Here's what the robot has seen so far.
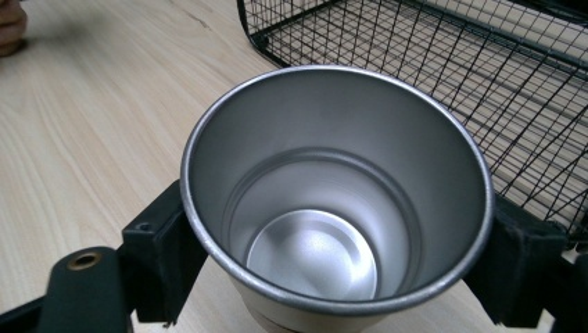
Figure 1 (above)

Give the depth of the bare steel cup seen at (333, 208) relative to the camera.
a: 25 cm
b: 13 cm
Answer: b
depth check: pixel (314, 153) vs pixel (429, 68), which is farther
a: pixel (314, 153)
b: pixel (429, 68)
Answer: b
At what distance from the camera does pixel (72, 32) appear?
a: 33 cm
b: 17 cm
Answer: a
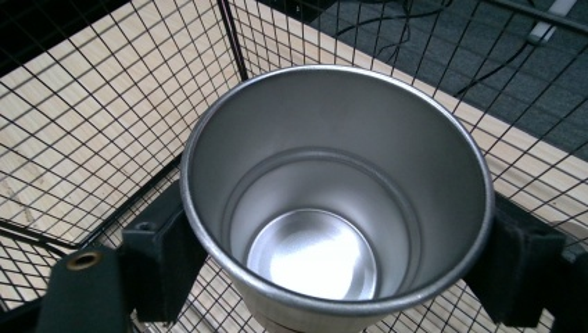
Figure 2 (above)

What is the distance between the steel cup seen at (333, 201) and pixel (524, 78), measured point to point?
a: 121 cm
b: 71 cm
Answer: a
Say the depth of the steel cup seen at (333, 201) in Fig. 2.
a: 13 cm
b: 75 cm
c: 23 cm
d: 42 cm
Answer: a
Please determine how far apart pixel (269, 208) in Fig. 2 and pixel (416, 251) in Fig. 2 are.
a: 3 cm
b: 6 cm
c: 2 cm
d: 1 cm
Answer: b
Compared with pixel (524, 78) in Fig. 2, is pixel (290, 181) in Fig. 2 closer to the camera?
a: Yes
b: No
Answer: a
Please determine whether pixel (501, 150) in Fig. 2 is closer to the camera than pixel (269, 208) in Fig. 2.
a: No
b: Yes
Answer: a
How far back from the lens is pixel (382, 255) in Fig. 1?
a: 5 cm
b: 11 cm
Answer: b
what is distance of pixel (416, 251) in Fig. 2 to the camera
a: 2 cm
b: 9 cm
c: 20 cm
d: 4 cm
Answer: b
